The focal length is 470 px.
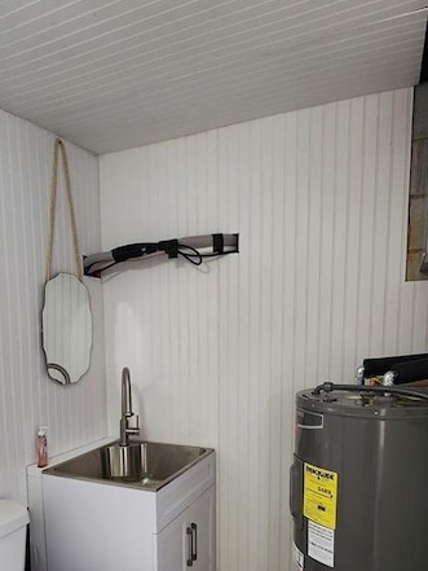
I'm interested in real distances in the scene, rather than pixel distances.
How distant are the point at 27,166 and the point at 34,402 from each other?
1.02 metres

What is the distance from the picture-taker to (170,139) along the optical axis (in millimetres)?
2431

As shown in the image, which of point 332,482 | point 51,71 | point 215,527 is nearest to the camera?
point 332,482

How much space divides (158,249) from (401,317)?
110 centimetres

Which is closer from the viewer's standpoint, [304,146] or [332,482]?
[332,482]

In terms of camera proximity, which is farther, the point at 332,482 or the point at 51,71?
the point at 51,71

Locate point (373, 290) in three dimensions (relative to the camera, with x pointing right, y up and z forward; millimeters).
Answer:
(636, -50, 2038)

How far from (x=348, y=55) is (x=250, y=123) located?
54 cm

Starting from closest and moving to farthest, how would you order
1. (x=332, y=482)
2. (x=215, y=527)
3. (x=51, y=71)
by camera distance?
(x=332, y=482) → (x=51, y=71) → (x=215, y=527)

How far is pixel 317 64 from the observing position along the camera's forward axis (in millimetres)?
1883

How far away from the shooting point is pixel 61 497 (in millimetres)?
1707

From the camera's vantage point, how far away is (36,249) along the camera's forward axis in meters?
2.06

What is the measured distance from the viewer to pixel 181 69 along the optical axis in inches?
72.4

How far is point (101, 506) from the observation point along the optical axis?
1.63 m

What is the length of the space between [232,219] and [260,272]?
279mm

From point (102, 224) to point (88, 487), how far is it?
55.0 inches

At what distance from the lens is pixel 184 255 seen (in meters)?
2.29

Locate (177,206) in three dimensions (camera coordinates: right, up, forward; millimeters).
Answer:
(-190, 348, 2375)

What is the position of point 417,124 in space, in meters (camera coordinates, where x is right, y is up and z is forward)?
(0.74, 0.55, 2.02)

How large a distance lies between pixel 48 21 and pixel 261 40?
66 centimetres

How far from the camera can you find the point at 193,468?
6.30 feet

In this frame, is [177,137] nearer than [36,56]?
No

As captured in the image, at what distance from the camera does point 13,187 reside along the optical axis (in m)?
1.99
